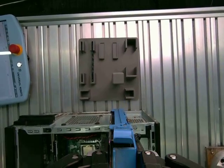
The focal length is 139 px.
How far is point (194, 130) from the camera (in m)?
0.481
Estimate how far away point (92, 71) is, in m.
0.464
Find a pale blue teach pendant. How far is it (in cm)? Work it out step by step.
Pixel: (12, 59)
Edge pixels: (15, 17), (15, 103)
Size in the image = 103 - 17 = 86 px
Physical size ≈ 28.7 cm
Depth = focal length · physical size / size in the image = 139 · 28.7 / 86 = 46.4 cm
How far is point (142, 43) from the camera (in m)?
0.484
